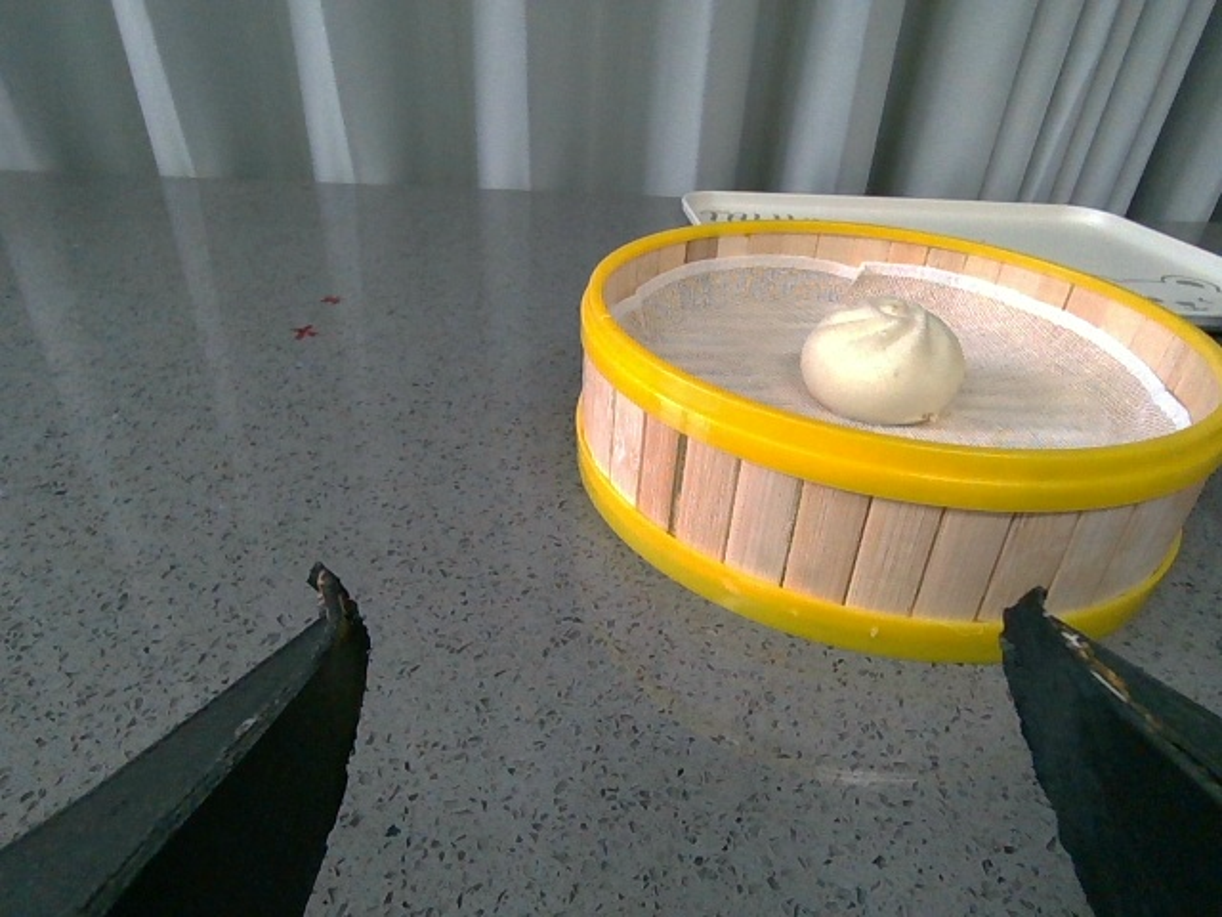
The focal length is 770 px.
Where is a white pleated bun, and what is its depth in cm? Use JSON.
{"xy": [883, 362], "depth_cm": 26.2}
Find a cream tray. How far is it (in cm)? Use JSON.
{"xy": [1070, 234], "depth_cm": 66.7}
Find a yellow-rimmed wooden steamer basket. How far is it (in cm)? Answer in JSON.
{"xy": [841, 537], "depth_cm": 20.1}
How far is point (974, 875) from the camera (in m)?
0.161
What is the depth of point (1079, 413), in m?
0.289
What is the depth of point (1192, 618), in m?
0.238
